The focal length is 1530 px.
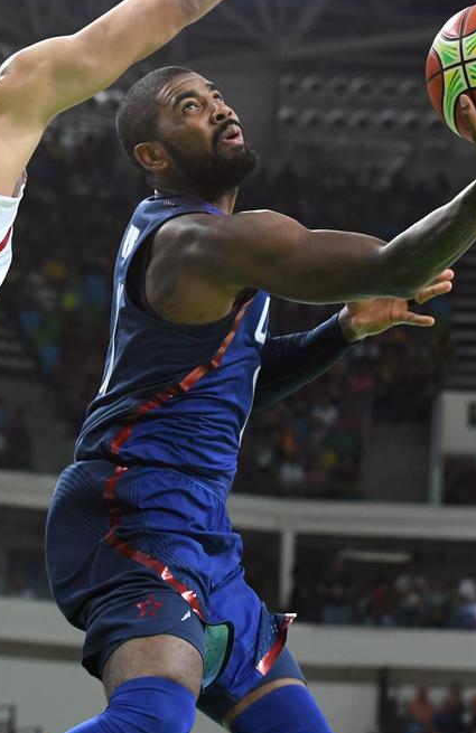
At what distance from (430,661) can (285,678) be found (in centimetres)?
1794

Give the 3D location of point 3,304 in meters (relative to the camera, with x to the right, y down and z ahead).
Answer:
(-3.91, -1.03, 25.51)

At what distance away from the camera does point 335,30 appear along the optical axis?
99.2 feet

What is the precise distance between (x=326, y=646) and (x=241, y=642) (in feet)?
59.2

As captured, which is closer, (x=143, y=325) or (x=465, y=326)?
(x=143, y=325)

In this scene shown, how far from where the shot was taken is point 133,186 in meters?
28.9

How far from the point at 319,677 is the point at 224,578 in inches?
725

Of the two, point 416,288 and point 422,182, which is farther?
point 422,182

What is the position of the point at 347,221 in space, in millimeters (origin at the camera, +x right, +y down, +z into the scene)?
(2029, -2690, 28302)

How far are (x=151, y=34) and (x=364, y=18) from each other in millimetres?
26299

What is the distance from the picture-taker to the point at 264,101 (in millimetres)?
30732

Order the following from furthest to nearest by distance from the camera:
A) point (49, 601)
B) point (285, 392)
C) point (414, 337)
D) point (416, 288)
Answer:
1. point (414, 337)
2. point (49, 601)
3. point (285, 392)
4. point (416, 288)

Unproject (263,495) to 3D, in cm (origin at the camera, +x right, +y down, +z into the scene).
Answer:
(38, 191, 2294)

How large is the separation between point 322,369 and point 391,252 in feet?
3.88

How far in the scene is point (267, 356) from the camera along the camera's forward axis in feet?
16.6

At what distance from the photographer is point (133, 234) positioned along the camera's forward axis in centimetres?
463

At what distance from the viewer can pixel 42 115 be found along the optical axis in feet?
12.3

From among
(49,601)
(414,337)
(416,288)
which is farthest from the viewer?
(414,337)

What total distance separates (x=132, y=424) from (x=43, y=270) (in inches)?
861

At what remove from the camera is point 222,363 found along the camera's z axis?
4578 millimetres

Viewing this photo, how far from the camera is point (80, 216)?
27.7 m

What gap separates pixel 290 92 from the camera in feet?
104

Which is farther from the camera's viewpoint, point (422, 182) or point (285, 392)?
point (422, 182)
